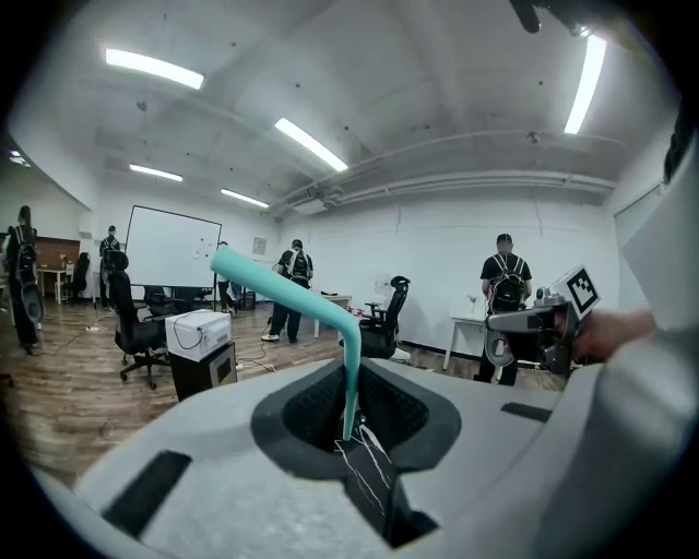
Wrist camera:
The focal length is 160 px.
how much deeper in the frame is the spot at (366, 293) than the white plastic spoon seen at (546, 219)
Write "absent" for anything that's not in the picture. absent
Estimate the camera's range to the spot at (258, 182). 378 cm
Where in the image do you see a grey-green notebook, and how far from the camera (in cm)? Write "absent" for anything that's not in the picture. absent
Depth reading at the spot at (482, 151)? 202 cm
